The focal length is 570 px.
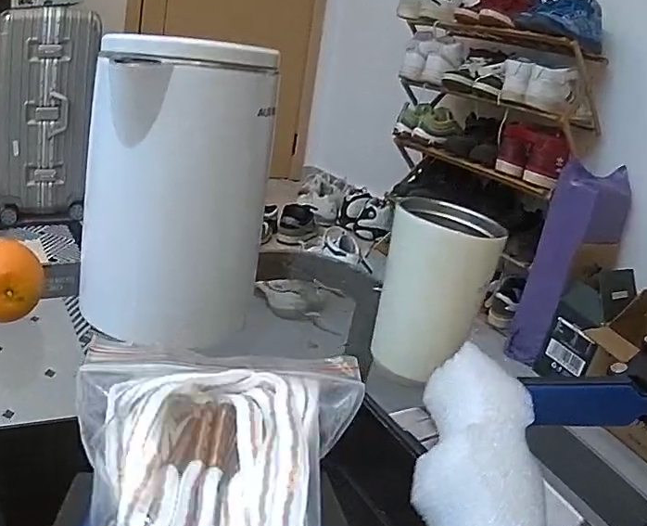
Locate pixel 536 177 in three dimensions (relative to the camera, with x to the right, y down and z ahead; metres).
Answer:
(0.603, -0.248, 1.517)

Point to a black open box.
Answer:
(20, 476)

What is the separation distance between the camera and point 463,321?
0.41 meters

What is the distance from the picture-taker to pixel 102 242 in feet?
1.29

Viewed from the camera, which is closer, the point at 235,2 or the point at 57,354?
the point at 57,354

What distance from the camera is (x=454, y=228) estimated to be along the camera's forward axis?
43.9cm

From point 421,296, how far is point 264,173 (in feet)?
0.48

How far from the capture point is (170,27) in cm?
222.8

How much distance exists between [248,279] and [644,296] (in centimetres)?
118.1

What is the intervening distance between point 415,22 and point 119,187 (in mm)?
1693

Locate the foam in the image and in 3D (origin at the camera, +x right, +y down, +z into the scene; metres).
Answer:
(480,465), at (0.046, 0.054, 0.149)

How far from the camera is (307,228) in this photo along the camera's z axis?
1.95m

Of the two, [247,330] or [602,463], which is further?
[247,330]

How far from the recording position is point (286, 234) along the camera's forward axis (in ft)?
6.37

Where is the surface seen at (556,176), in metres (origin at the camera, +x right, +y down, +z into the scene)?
(0.652, -0.249, 1.480)

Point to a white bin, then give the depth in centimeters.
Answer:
(177, 198), 37.6 centimeters

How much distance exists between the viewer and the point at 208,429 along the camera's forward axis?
117 mm

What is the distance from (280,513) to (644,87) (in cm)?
173.2

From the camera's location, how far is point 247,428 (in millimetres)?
120

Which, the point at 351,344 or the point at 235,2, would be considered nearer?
the point at 351,344

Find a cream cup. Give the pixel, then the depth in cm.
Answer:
(438,289), 39.2 cm
